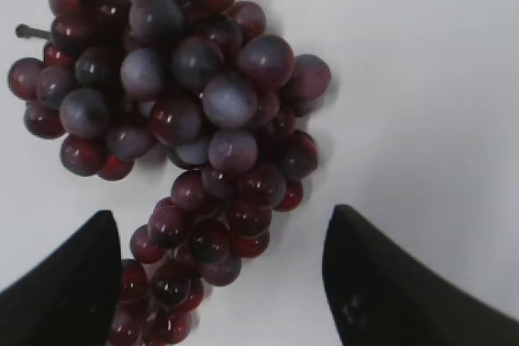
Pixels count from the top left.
Input: I'm trying to aim at the grape seen at (179, 123) — tell me the sideways and up/down shift.
Output: About 14 mm to the left and 19 mm up.
Input: If the hand keeps moving straight where it points, how far until the fingertips are level with the grape seen at (179, 123)?
Output: 44 mm in the pointing direction.
